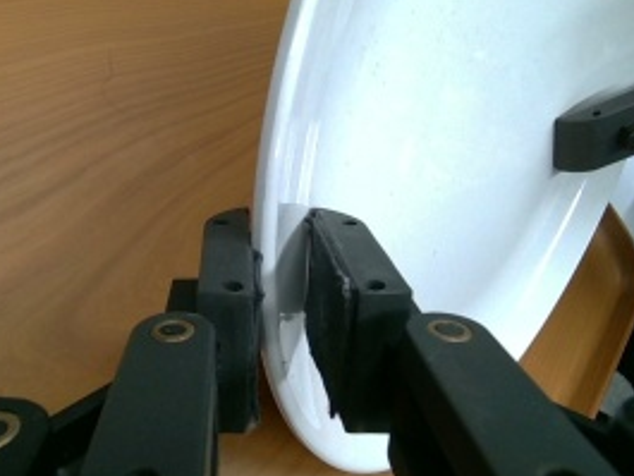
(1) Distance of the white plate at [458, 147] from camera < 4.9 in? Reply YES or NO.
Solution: NO
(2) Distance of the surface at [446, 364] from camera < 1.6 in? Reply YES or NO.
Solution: NO
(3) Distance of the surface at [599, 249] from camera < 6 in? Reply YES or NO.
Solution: NO
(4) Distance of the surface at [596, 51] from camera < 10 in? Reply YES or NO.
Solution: YES
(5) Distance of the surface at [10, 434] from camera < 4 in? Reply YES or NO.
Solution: YES
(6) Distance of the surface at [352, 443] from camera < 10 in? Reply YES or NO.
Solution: YES
